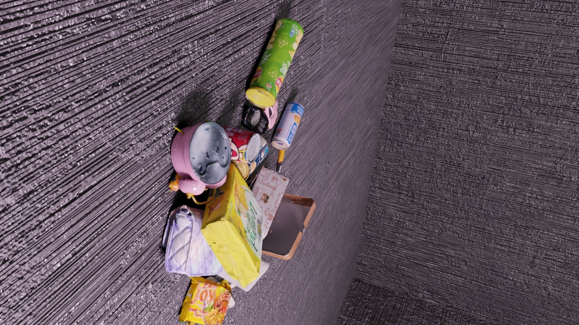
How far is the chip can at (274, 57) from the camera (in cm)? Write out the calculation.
Edges: (293, 19), (255, 106)
Actual size parallel to the image plane ~ 22.4 cm
Apparent size = sqrt((293 - 255)**2 + (106 - 19)**2) = 95 px
Focal length ~ 490 px
Depth = focal length * actual size / apparent size = 490 * 22.4 / 95 = 115.5 cm
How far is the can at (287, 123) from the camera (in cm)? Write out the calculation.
Edges: (297, 102), (277, 149)
Actual size parallel to the image plane ~ 14.3 cm
Apparent size = sqrt((297 - 277)**2 + (149 - 102)**2) = 51 px
Depth = focal length * actual size / apparent size = 490 * 14.3 / 51 = 137.4 cm
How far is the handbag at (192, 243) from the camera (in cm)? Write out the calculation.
Edges: (192, 208), (192, 276)
Actual size parallel to the image plane ~ 14.1 cm
Apparent size = 276 - 208 = 68 px
Depth = focal length * actual size / apparent size = 490 * 14.1 / 68 = 101.6 cm
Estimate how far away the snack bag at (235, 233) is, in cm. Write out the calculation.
Edges: (232, 163), (243, 288)
Actual size parallel to the image plane ~ 25.9 cm
Apparent size = sqrt((243 - 232)**2 + (288 - 163)**2) = 125 px
Depth = focal length * actual size / apparent size = 490 * 25.9 / 125 = 101.5 cm
